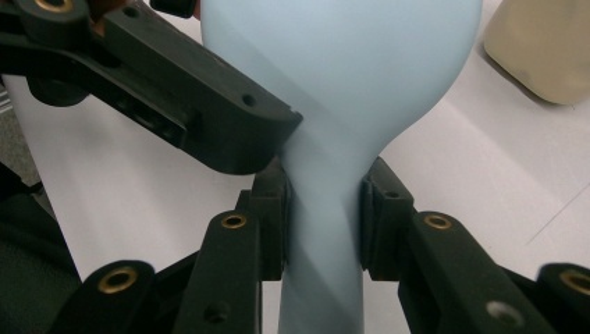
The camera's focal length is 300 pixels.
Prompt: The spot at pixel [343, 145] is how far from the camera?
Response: It's 76 millimetres away.

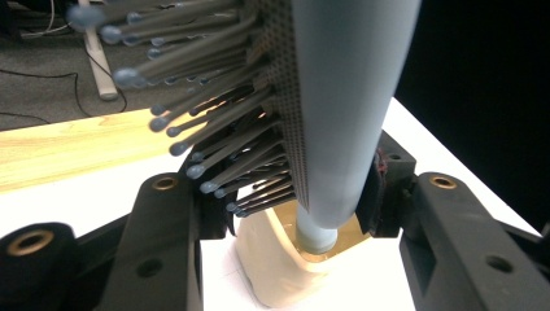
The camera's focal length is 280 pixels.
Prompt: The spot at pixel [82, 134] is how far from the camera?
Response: It's 331 millimetres away.

